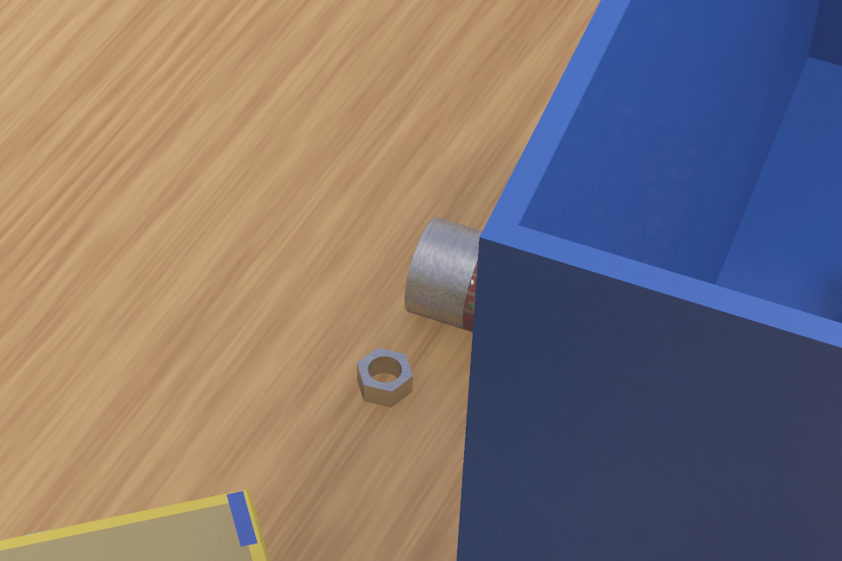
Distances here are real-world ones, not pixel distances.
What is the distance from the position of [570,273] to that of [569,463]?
42 mm

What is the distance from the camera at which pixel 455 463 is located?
0.558 metres

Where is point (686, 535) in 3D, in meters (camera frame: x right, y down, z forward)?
(0.040, 0.039, 0.341)

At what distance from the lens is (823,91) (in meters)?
0.647

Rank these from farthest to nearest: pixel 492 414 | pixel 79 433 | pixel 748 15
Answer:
pixel 79 433, pixel 748 15, pixel 492 414

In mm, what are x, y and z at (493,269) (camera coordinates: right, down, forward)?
(10, -2, 314)

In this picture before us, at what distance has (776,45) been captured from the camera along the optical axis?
1.851 ft

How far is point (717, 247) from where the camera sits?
0.573 metres

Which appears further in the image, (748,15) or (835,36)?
(835,36)

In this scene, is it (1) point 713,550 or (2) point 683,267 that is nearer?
(1) point 713,550

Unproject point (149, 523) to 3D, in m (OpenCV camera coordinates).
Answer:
(-0.055, 0.049, 0.454)

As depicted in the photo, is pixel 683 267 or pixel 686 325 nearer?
pixel 686 325

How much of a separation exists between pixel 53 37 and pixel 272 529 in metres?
0.188

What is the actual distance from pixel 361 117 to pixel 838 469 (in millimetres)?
339

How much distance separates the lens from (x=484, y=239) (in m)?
0.310

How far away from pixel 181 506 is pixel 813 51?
0.918ft

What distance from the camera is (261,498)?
0.550 meters

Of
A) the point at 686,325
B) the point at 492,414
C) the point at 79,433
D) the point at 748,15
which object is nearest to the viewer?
the point at 686,325

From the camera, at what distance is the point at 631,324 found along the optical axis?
12.26 inches

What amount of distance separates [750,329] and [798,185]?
326 millimetres

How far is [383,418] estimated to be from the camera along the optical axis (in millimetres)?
567

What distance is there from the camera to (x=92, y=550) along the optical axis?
1.476 ft

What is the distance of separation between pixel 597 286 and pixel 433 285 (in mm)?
264
